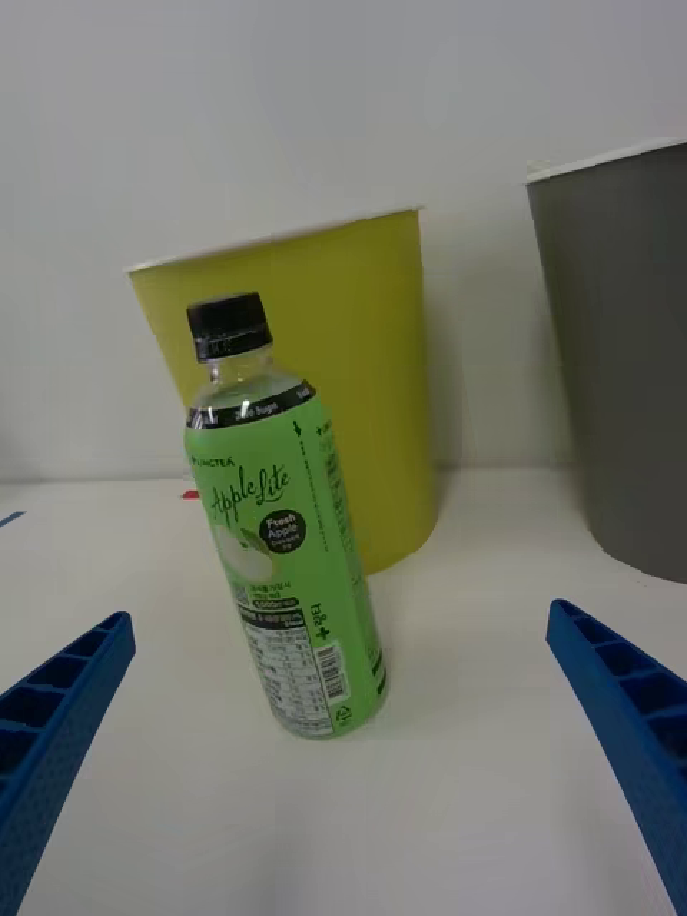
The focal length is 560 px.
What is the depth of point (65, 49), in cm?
47.9
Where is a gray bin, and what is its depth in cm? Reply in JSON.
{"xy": [614, 255], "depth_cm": 26.3}
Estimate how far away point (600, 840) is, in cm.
20.2
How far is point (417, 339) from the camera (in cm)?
36.7
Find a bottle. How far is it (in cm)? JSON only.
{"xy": [265, 468], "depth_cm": 21.4}
